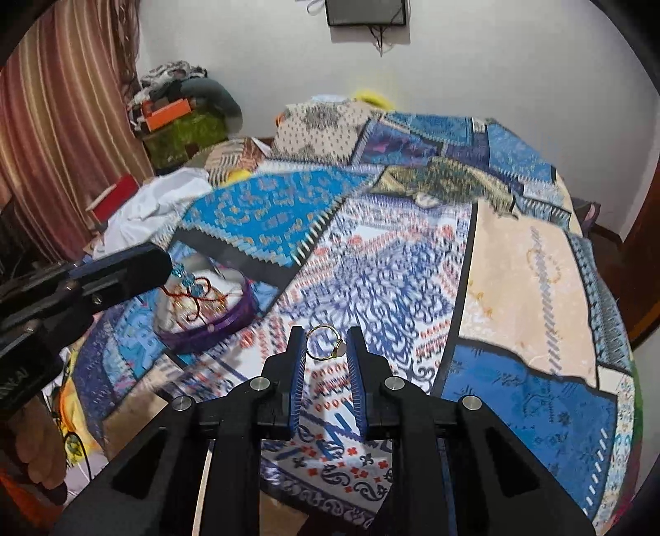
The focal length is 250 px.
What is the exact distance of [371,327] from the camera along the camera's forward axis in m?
0.169

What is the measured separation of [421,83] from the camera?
3.299 ft

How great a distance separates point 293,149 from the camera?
22.60 inches

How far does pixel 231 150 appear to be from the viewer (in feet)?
3.213

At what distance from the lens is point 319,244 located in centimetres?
28.7

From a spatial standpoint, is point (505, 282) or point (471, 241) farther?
point (471, 241)

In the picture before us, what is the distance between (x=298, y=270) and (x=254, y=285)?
4.9 centimetres

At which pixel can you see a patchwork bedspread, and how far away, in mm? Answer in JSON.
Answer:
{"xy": [413, 268], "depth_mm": 195}

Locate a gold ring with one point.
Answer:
(326, 341)

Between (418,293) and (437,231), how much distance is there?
7.7 cm

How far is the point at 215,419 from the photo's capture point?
2.52 inches

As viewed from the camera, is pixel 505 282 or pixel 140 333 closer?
pixel 505 282

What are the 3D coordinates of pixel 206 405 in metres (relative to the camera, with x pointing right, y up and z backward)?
(-0.038, -0.043, -0.070)

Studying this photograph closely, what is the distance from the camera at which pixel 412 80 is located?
1.012 metres

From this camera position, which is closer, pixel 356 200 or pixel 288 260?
pixel 288 260

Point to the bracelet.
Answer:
(194,289)

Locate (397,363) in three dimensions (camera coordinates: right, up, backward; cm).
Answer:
(4.8, -5.8, -14.9)

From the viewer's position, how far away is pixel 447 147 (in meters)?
0.551

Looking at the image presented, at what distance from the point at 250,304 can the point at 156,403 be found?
0.122m

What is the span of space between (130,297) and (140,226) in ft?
2.388

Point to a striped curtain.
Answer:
(54, 124)
